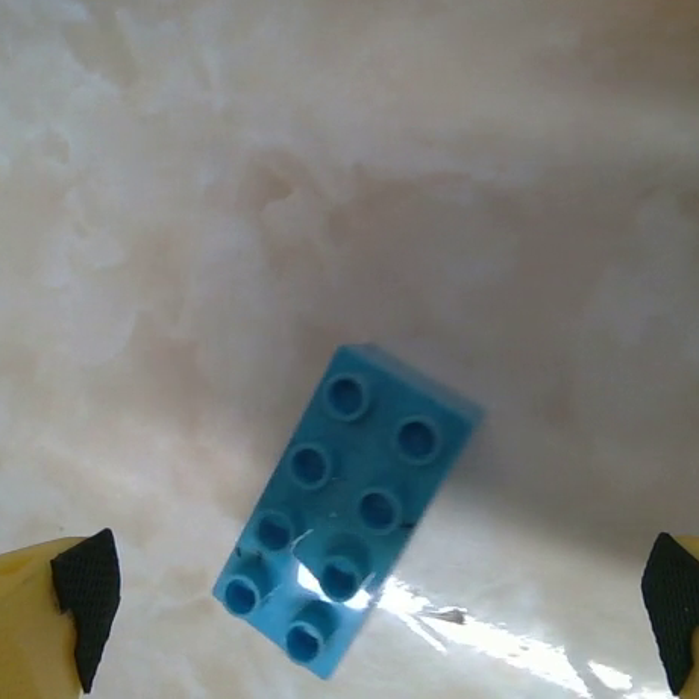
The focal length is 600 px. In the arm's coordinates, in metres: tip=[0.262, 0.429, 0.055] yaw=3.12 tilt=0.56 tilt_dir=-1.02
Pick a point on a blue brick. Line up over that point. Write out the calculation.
Blue brick: at (382, 432)
Spot straight below the gripper: (419, 522)
Gap right in the image ≈ -0.007 m
Gap up in the image ≈ 0.018 m
Image right, in the arm's axes = (cos(yaw), sin(yaw)) = (cos(3.12), sin(3.12)) = (-1.000, 0.022)
Image up, in the arm's axes = (-sin(yaw), cos(yaw)) = (-0.022, -1.000)
Move = gap right × image right + gap up × image up = -0.007 × (-1.000, 0.022) + 0.018 × (-0.022, -1.000) = (0.007, -0.018) m
New position = tip + move = (0.262, 0.429) + (0.007, -0.018) = (0.269, 0.411) m
Length of the move = √(0.007² + (-0.018)²) = 0.019 m
Already lined up (within 0.02 m)? 0.019 < 0.02, so yes
